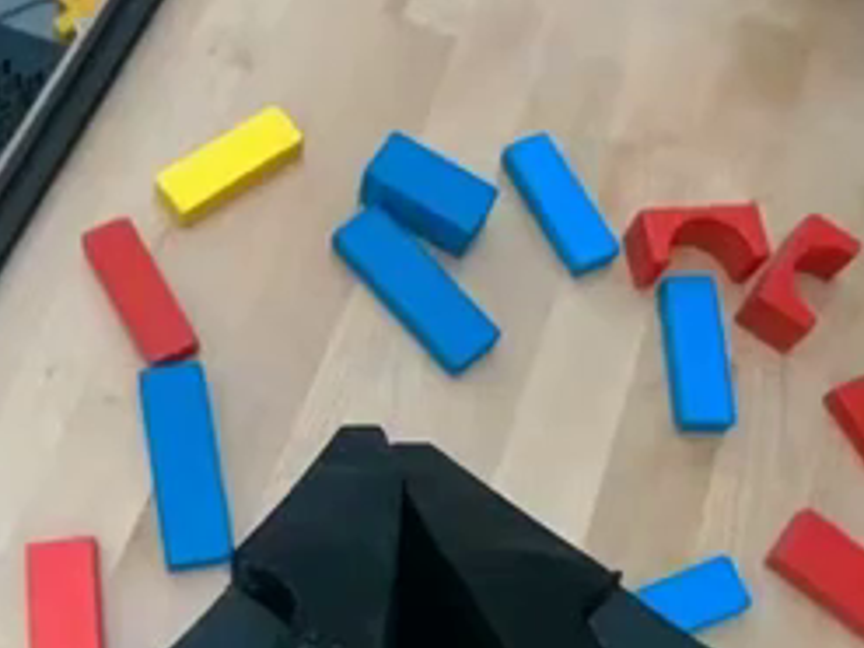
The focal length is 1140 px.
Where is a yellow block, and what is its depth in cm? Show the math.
Location: (257, 148)
Endpoints: (166, 202), (291, 126)
Span in the image = √((291 − 166)² + (202 − 126)²) = 146 px
Real span ≈ 7.6 cm
Depth = focal length × real span ÷ span in the image = 1140 × 7.6 ÷ 146 = 59.3 cm
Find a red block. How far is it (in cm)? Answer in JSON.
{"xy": [862, 404], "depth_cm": 53.8}
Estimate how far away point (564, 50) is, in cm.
63.5
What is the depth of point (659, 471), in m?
0.53
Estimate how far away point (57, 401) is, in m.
0.52
